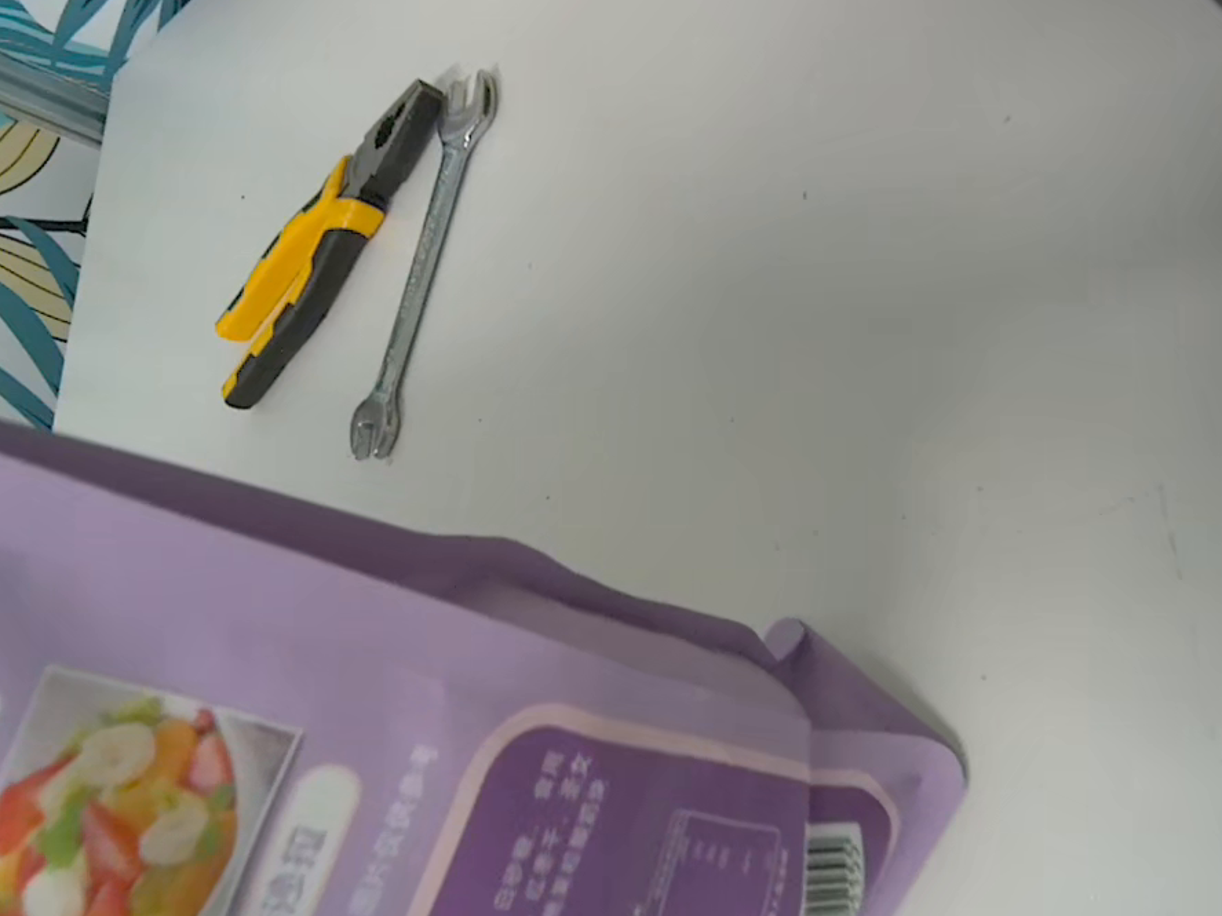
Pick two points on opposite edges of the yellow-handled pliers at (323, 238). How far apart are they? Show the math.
Real size ≈ 16.8 cm
Edges: (224, 387), (428, 84)
Apparent size = √((428 - 224)² + (387 - 84)²) = 365 px
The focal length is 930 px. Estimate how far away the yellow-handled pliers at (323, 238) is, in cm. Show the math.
Distance from the camera = focal length × real size / apparent size = 930 × 16.8 / 365 = 42.8 cm
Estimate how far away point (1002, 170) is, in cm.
21.8
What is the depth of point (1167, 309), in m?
0.189
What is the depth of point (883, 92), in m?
0.244
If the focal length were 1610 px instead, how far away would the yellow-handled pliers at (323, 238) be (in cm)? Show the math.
Distance from the camera = focal length × real size / apparent size = 1610 × 16.8 / 365 = 74.1 cm
